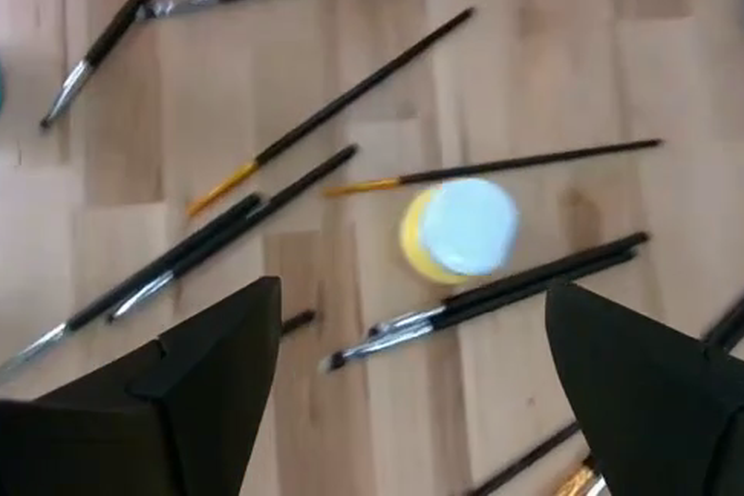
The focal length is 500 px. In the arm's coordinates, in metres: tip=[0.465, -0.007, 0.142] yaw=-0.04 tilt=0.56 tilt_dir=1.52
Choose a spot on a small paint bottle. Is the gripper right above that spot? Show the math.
Small paint bottle: at (458, 227)
Spot straight below the gripper: (394, 321)
Gap right in the image ~ 0.013 m
Gap up in the image ~ 0.024 m
Image right, in the arm's axes = (cos(yaw), sin(yaw)) = (cos(-0.04), sin(-0.04)) = (0.999, -0.040)
Image up, in the arm's axes = (-sin(yaw), cos(yaw)) = (0.040, 0.999)
Move = gap right * image right + gap up * image up = 0.013 * (0.999, -0.040) + 0.024 * (0.040, 0.999) = (0.014, 0.023) m
New position = tip + move = (0.465, -0.007) + (0.014, 0.023) = (0.479, 0.016) m
Length of the move = sqrt(0.014**2 + 0.023**2) = 0.027 m
Lined up (within 0.02 m)? 0.027 >= 0.02, so no
